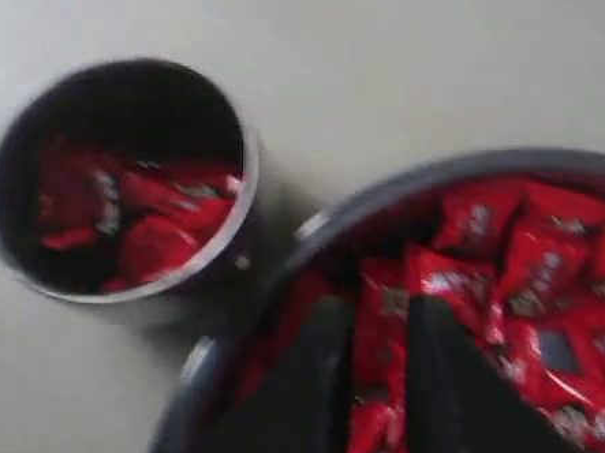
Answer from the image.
Input: Would you mind estimating how wide the red candy at pixel (x=477, y=208) is? Round it. Answer in a sentence.
Output: The red candy at pixel (x=477, y=208) is roughly 2 cm across.
